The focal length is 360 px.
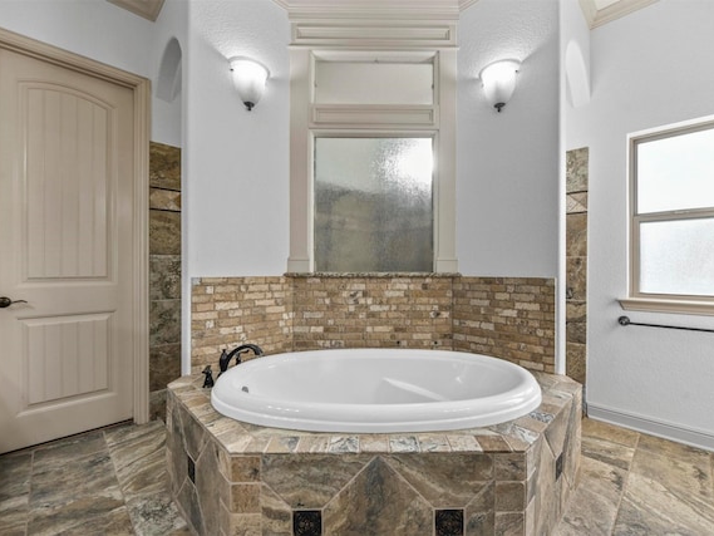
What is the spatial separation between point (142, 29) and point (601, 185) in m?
3.07

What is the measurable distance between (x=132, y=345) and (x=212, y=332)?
654 mm

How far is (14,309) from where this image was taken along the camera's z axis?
6.23 feet

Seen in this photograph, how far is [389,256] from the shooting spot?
227cm

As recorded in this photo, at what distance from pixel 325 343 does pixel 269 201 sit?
36.6 inches

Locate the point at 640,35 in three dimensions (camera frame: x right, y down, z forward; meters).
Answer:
(1.73, -1.41, 2.11)

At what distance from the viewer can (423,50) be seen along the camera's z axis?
2.21 meters

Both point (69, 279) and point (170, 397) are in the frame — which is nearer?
point (170, 397)

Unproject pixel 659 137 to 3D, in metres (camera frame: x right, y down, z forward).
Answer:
(1.85, -0.79, 2.11)

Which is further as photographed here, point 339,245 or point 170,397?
point 339,245

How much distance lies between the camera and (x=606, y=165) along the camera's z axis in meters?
2.25

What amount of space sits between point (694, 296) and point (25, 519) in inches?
134

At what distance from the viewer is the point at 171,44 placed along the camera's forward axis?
211 cm

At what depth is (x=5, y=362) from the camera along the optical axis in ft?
6.17

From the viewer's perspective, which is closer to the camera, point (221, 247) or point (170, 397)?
point (170, 397)

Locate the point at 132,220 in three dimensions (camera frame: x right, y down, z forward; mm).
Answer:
(-1355, -288, 2213)

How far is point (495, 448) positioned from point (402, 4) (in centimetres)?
241

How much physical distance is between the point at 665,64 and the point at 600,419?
7.23 feet

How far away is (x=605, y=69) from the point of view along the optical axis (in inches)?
88.6

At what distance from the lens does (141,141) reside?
7.27ft

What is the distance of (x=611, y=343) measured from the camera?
2.24 m
